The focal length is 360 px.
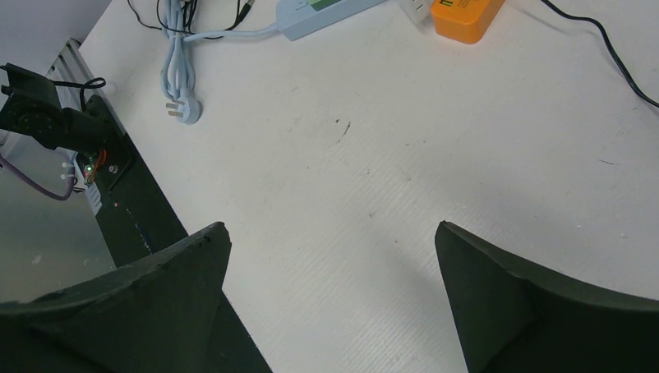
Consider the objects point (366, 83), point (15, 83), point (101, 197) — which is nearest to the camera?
point (366, 83)

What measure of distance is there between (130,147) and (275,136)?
27.9 cm

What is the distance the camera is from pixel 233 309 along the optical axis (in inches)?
15.59

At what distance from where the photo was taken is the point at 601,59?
10.92 inches

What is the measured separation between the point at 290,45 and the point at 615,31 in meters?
0.324

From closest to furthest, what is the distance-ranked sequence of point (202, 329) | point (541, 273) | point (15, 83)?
point (541, 273) → point (202, 329) → point (15, 83)

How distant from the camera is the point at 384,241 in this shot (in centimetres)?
32.8

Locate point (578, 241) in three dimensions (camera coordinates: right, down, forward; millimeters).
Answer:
(186, 41, 258)

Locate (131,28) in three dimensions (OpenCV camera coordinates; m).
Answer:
(-0.351, -0.280, 0.631)

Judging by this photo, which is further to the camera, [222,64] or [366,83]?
[222,64]

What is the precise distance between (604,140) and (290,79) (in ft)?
1.042

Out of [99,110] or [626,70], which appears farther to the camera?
[99,110]

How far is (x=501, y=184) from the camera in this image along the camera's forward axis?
11.48 inches

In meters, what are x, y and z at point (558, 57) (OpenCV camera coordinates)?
(0.193, -0.108, 0.292)

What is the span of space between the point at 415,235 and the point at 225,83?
0.328 metres

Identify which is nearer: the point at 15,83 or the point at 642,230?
the point at 642,230

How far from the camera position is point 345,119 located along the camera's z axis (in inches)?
14.82

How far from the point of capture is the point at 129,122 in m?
0.568

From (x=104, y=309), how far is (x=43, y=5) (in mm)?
867

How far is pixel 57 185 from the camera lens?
0.629 metres

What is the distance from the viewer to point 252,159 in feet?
1.399

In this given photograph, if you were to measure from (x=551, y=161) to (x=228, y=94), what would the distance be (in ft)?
1.253

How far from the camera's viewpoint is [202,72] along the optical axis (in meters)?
0.509
